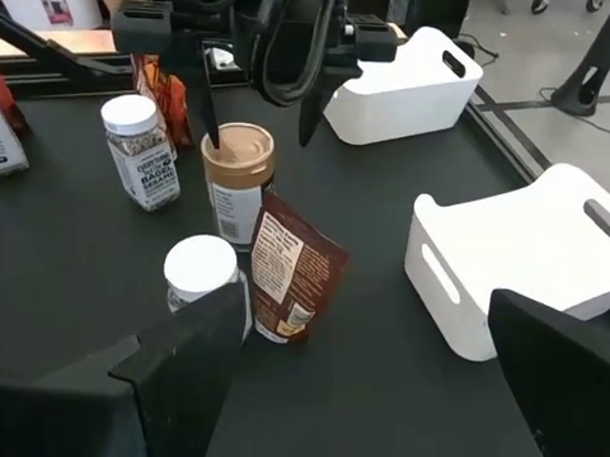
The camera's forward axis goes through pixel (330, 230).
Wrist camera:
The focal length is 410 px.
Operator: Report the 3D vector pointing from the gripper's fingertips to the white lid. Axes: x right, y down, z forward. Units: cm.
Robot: (-9.0, 0.9, 14.9)
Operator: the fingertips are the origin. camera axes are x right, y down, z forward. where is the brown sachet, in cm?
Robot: (-4.4, 2.2, 19.6)
